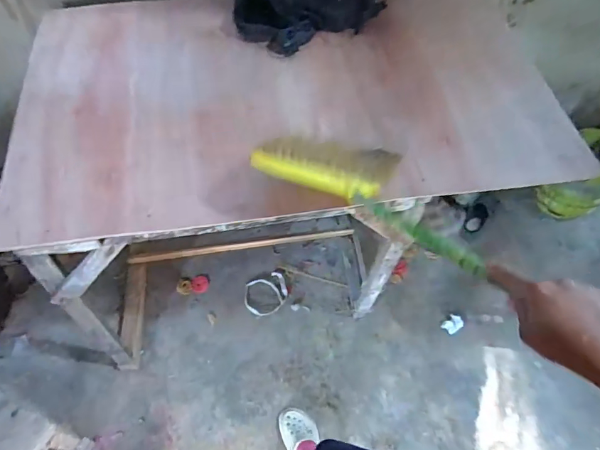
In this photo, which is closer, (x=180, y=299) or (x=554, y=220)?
(x=180, y=299)

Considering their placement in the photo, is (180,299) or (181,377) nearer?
(181,377)

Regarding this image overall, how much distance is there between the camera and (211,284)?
1646 mm

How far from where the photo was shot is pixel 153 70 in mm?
1116

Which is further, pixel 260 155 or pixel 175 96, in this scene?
pixel 175 96

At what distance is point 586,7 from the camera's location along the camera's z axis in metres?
1.797

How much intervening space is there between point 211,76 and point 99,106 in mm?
279

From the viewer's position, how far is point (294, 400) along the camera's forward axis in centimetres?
141.2

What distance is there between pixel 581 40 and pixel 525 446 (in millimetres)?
1578

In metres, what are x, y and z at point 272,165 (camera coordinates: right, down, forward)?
(-0.050, -0.102, 0.758)

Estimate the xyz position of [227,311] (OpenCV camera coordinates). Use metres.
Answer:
(-0.275, 0.325, 1.578)

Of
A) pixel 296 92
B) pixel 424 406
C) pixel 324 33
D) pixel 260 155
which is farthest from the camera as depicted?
pixel 424 406

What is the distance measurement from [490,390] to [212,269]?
1.067 metres

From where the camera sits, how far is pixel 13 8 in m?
1.326

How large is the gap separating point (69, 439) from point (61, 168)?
0.875 meters

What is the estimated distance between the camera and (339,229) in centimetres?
176.7

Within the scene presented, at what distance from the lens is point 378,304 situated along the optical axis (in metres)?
1.558

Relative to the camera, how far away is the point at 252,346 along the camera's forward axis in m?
1.513

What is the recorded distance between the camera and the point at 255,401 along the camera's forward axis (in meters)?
1.395

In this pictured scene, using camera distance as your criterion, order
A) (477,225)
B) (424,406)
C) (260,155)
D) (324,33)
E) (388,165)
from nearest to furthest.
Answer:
1. (260,155)
2. (388,165)
3. (324,33)
4. (424,406)
5. (477,225)

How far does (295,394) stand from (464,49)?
1132 millimetres

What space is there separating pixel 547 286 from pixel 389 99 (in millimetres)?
711

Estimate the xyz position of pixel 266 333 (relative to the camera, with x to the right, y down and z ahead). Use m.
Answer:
(-0.127, 0.396, 1.550)
